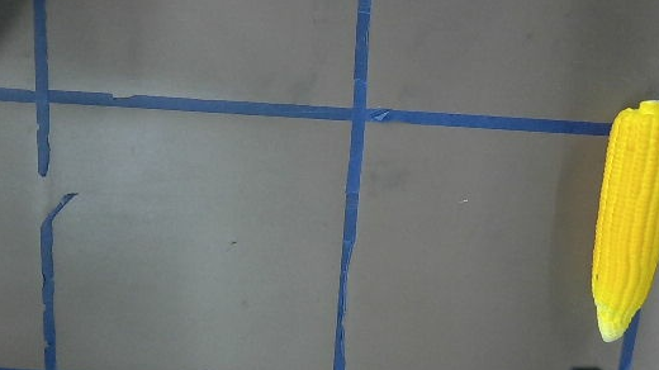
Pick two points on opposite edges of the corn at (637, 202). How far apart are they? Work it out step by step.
Physical size ≈ 18.5 cm
Edge pixels: (614, 340), (654, 101)
Size in the image = √((654 − 614)² + (340 − 101)²) = 242 px
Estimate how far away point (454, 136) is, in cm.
45.4
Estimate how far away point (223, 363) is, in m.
0.495
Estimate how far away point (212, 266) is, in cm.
47.9
